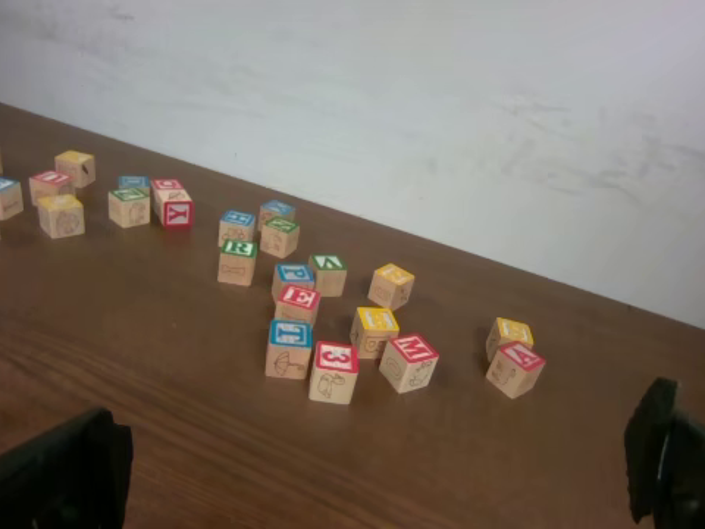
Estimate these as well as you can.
**Question:** what depth is the block located at (335,369) at
**Answer:** 12.9 inches.

**Question:** will need to grip the block located at (335,369), how wide is it
**Answer:** 1.2 inches.

